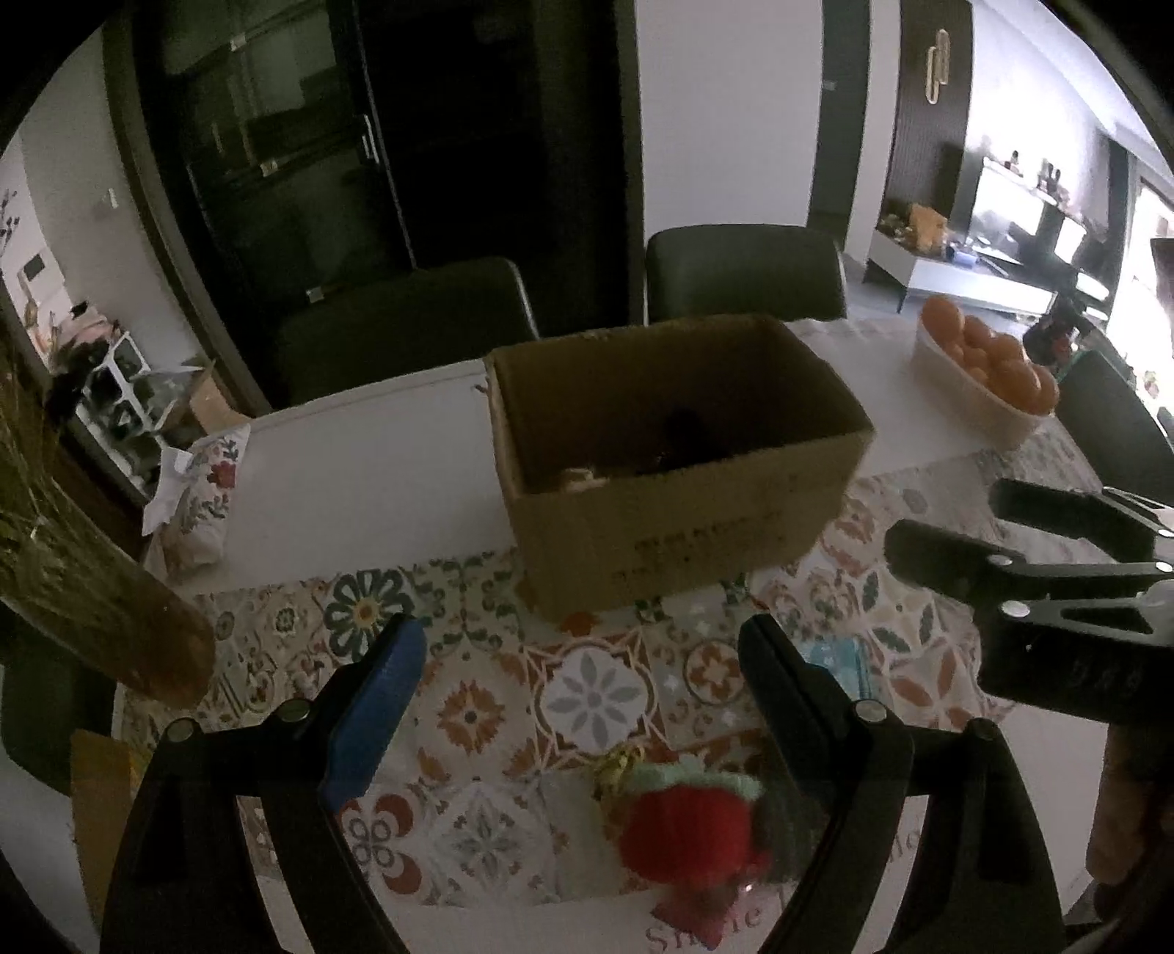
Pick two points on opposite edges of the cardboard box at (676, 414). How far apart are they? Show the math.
True span ≈ 20.2 cm
Endpoints: (658, 324), (712, 582)
Span in the image = √((712 − 658)² + (582 − 324)²) = 264 px
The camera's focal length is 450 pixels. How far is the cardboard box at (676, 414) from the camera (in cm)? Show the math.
Distance = focal length × true span ÷ span in the image = 450 × 20.2 ÷ 264 = 34.4 cm
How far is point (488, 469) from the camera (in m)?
0.449
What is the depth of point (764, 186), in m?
1.110
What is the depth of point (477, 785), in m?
0.269
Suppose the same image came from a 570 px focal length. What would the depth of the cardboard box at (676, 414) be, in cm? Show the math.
Distance = focal length × true span ÷ span in the image = 570 × 20.2 ÷ 264 = 43.6 cm
